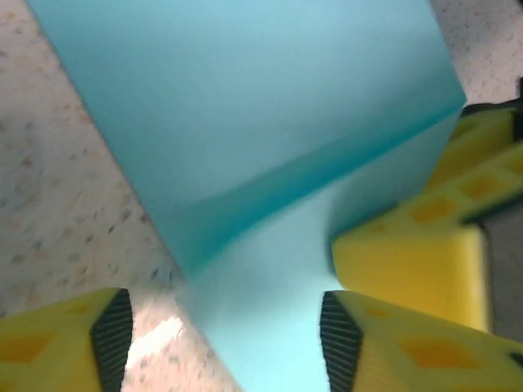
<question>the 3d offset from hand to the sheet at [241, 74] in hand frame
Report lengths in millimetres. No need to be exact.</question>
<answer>right 4; up 40; forward 63</answer>
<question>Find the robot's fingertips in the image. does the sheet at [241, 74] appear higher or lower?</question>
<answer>higher</answer>
